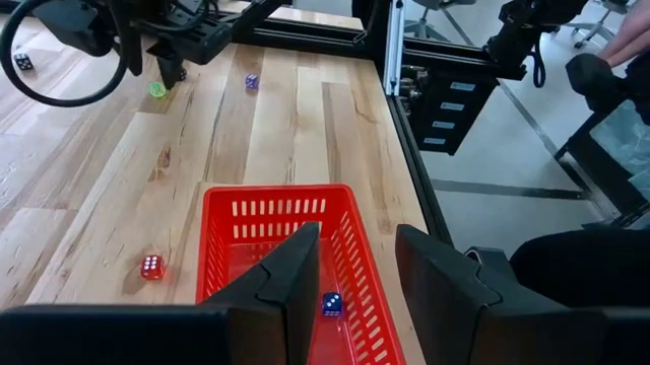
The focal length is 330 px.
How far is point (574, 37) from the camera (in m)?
3.707
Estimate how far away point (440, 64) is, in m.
0.577
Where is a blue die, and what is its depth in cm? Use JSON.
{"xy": [332, 303], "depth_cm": 24.4}
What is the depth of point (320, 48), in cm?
54.9
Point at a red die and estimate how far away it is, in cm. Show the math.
Location: (153, 266)
Edge pixels: (152, 254), (152, 280)
Apparent size = 280 - 254 = 26 px
True size ≈ 1.9 cm
Depth = focal length * true size / apparent size = 330 * 1.9 / 26 = 24.1 cm
